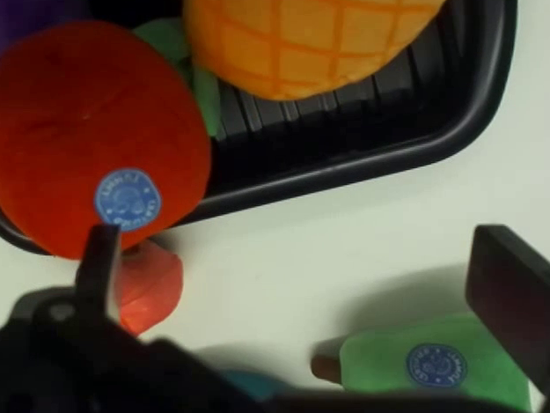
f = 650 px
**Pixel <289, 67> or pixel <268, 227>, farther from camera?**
Pixel <268, 227>

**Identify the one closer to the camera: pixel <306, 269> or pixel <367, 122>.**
Pixel <367, 122>

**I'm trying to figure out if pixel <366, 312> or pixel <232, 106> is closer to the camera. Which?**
Pixel <232, 106>

